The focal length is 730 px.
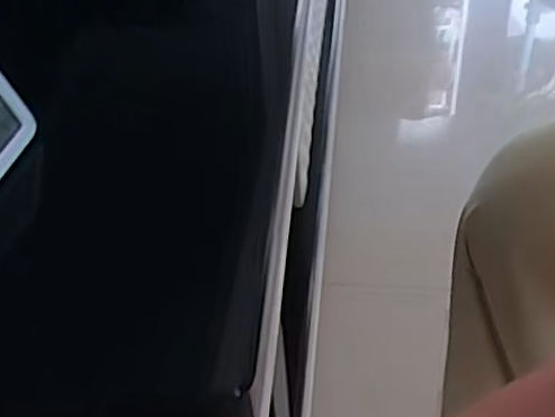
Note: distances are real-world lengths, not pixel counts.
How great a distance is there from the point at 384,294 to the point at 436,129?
141.2cm

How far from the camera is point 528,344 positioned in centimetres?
38.3

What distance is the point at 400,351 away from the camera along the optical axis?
93.5cm

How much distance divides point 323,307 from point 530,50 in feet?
5.424

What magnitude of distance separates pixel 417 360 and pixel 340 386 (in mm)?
107

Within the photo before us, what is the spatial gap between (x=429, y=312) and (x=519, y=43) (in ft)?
5.190

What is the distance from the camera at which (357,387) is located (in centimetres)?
96.2

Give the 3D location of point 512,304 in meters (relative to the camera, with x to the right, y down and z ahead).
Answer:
(0.124, 0.051, 0.384)

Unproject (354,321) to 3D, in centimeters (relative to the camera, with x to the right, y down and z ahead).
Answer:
(9.8, 14.5, 92.5)

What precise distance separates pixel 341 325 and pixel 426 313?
10.7 cm

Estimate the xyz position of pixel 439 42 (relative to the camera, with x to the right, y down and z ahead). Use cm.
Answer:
(46.1, -47.1, 208.5)

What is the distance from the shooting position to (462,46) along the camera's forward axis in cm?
205.0

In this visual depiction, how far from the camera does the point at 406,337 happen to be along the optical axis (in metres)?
0.927

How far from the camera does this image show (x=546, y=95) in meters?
2.372

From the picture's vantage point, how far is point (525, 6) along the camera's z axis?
220.3cm

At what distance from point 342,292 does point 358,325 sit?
0.053m

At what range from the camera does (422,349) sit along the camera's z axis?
0.932m

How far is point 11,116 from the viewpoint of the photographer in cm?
42.2
